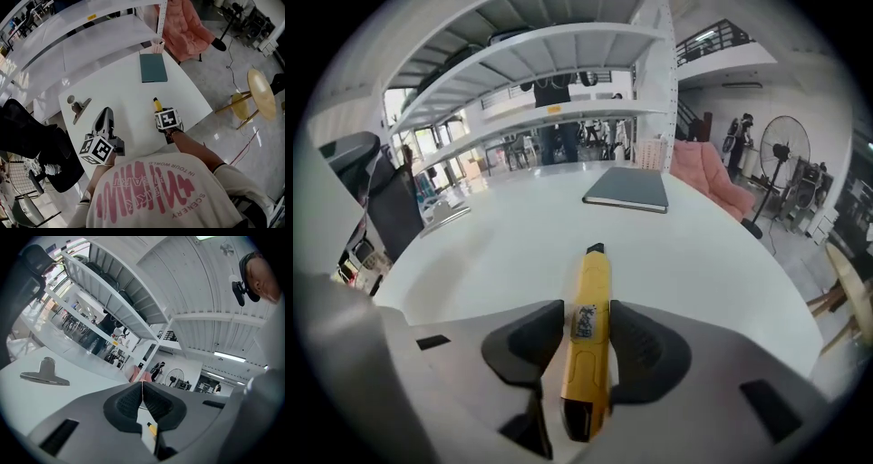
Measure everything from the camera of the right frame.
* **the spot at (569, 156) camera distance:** 1537 millimeters.
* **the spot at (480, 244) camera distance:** 215 millimeters.
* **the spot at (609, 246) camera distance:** 187 millimeters.
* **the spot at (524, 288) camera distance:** 147 millimeters.
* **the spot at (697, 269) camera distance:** 144 millimeters.
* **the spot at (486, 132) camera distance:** 567 millimeters.
